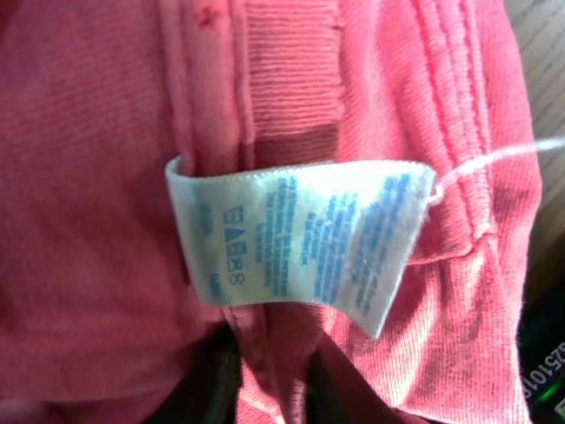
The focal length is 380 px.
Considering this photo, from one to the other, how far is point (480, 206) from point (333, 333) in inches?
1.61

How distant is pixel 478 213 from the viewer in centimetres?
7.8

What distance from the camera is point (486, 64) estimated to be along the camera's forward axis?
0.236 feet

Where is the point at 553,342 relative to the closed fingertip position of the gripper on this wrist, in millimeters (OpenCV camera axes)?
(117, 21, 67)

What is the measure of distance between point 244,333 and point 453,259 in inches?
1.84

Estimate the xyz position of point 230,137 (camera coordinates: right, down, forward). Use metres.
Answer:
(-0.009, -0.012, 0.062)

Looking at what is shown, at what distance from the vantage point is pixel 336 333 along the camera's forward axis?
0.283ft

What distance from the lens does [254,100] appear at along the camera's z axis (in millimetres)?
60

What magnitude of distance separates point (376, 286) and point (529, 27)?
0.107m

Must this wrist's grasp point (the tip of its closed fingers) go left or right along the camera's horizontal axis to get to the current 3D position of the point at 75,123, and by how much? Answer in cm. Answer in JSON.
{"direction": "left", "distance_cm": 2.8}

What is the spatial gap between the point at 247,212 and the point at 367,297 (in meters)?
0.033

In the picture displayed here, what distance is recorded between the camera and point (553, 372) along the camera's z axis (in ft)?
0.508

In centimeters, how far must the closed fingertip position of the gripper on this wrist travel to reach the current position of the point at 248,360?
1.3

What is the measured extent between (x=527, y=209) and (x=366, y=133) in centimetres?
4.0

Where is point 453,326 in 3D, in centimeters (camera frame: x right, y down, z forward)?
(3.8, 2.6, 8.6)

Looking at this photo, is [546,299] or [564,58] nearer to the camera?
[564,58]

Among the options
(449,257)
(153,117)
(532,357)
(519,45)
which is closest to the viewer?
(153,117)

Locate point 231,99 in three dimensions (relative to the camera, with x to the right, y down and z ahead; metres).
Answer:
(-0.008, -0.018, 0.060)

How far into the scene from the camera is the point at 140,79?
0.058 m

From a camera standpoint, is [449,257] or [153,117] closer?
[153,117]

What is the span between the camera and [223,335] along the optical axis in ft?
0.266

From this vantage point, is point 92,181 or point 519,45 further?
point 519,45

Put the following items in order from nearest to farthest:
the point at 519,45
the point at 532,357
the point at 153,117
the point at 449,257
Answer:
the point at 153,117 < the point at 449,257 < the point at 519,45 < the point at 532,357

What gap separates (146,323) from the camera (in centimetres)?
7.6

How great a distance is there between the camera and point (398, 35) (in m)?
0.069

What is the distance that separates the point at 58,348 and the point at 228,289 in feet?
0.115

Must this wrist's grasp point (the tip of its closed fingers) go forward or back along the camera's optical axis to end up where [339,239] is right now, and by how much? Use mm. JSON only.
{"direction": "back", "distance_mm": 24}
